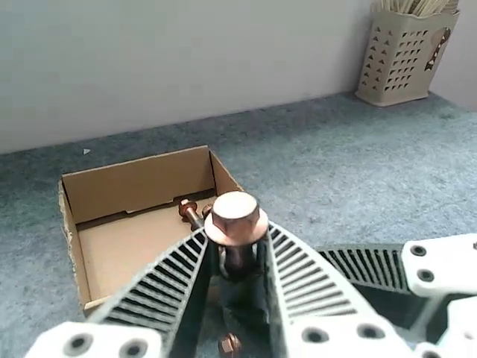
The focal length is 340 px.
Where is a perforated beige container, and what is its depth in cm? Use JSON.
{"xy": [408, 44], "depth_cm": 56.6}
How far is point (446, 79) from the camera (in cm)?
76.4
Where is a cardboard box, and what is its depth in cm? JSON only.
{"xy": [121, 218], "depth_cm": 34.7}
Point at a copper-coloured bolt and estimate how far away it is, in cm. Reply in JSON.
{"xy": [229, 344], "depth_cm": 23.8}
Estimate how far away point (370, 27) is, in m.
0.60
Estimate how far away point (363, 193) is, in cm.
40.8
